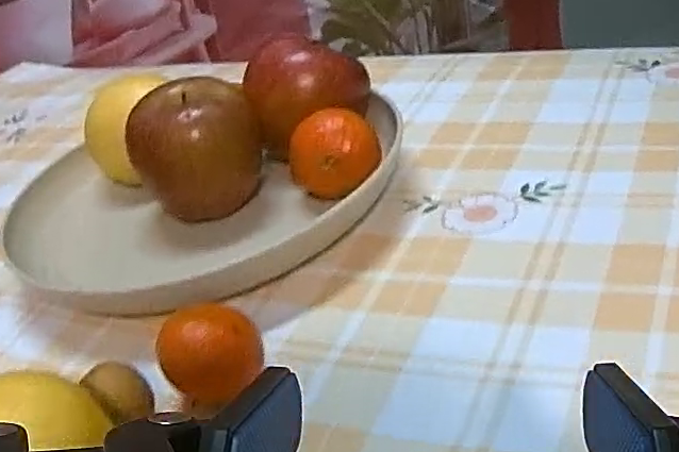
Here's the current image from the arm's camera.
1. Which way, left or right in the camera view, would the mandarin located at (210, 352) need to slide to close the horizontal gap with the small orange located at (335, 152)?
Right.
2. Seen from behind a backlit sign showing this photo, does the mandarin located at (210, 352) appear to the left or right of the small orange located at (335, 152)?
Right.
3. Should a rope on the small brown fruit located at (119, 391) be pulled rightwards to centre it in the frame?
Yes.
